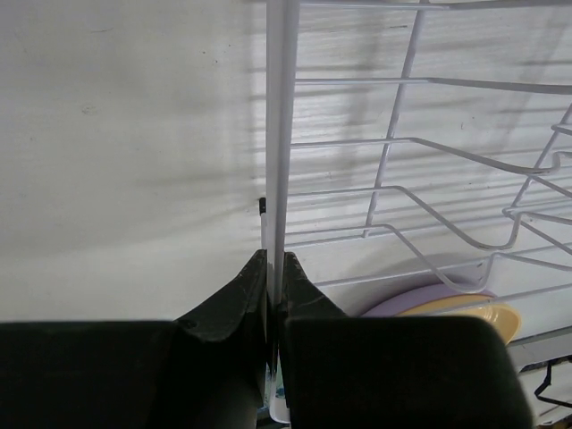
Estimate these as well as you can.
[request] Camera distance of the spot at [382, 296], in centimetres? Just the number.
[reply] 32.0
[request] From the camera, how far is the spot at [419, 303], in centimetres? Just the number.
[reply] 31.2
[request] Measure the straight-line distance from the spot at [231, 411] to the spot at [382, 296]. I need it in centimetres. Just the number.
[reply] 27.5
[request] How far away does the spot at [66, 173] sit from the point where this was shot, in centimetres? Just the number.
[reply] 17.6
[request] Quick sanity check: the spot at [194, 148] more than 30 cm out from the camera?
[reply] No.
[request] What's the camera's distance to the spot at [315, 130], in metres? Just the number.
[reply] 0.193
